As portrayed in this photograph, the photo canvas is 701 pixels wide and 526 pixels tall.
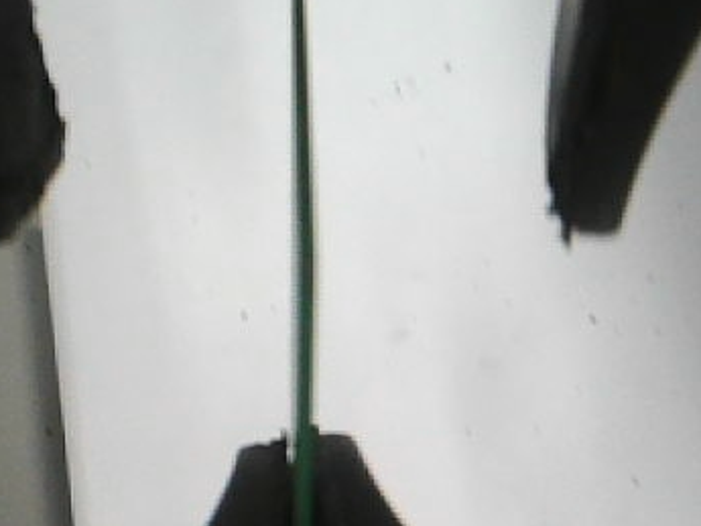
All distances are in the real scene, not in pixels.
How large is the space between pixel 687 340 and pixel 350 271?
3.84 inches

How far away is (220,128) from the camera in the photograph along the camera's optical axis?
322 millimetres

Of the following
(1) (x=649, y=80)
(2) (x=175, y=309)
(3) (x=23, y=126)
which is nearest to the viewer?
(1) (x=649, y=80)

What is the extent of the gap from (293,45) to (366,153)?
0.142ft

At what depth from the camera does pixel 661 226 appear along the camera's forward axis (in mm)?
297

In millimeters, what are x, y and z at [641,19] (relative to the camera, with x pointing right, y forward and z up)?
(25, 90, 21)

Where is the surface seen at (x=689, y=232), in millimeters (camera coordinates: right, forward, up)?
(97, 296, 9)

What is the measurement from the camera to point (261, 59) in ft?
1.07

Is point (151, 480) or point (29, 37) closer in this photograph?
point (29, 37)

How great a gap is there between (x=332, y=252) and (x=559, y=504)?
0.10 m

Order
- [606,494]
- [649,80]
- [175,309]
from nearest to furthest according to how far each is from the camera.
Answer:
[649,80] < [606,494] < [175,309]

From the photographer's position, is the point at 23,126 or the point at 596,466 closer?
the point at 23,126

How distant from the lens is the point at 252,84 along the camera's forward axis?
1.062 ft

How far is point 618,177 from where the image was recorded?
0.11 m

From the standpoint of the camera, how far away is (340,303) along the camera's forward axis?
1.002 feet

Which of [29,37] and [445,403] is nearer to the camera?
[29,37]

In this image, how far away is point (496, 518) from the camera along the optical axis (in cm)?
28.8

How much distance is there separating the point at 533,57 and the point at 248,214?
0.10 metres

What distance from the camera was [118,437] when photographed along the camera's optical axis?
0.31 m

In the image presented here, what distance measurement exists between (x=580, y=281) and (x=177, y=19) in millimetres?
156

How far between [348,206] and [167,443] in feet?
0.30

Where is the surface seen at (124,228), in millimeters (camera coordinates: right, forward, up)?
(-73, 320, 11)

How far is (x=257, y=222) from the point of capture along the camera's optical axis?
0.31 meters
